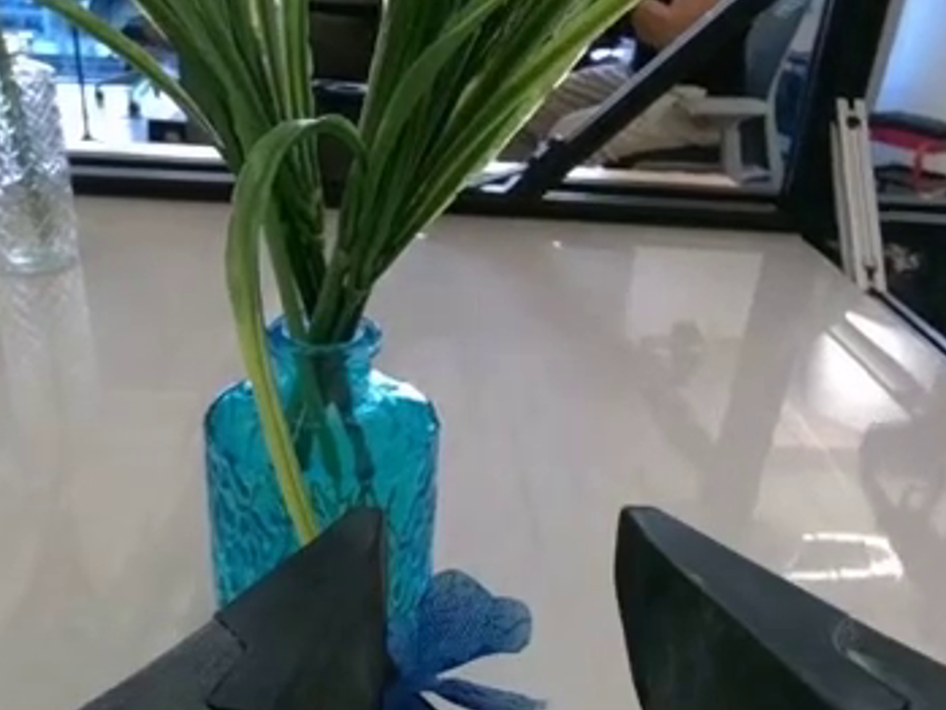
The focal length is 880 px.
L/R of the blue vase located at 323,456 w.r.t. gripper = left
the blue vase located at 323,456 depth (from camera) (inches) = 9
